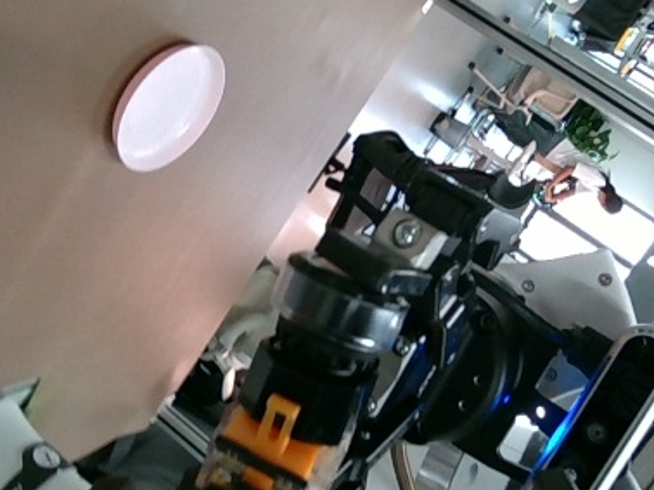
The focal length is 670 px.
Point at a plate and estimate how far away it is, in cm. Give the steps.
Position in the image: (170, 103)
Edge pixels: (127, 164), (206, 46)
Apparent span = sqrt((206 - 127)^2 + (164 - 46)^2) = 142 px
True span ≈ 18.4 cm
Distance = focal length * true span / apparent span = 670 * 18.4 / 142 = 86.8 cm
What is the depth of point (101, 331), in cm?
112.1
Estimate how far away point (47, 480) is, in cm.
89.8
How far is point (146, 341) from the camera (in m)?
1.32
